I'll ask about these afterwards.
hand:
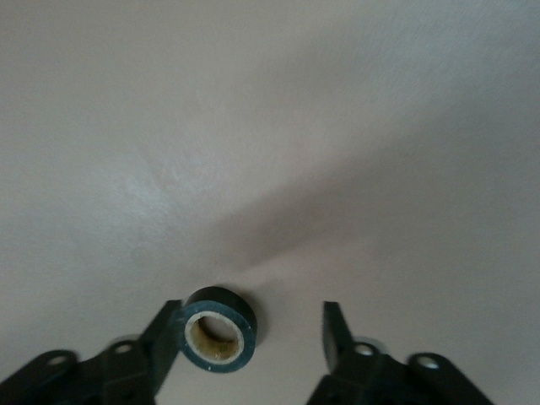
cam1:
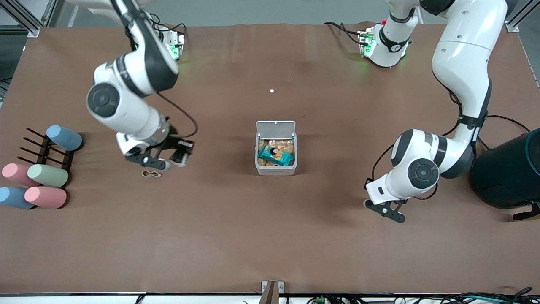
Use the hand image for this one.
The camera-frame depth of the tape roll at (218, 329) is 0.23 metres.
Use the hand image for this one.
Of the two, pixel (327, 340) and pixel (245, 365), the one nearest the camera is pixel (327, 340).
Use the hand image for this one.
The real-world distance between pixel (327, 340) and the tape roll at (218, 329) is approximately 0.11 metres.
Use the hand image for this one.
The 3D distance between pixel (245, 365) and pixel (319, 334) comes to 0.05 metres.
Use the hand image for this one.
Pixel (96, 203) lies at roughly 0.21 metres from the camera.
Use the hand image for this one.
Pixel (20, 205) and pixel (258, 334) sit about 0.18 metres from each other.
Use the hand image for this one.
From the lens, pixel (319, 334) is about 0.22 metres away.
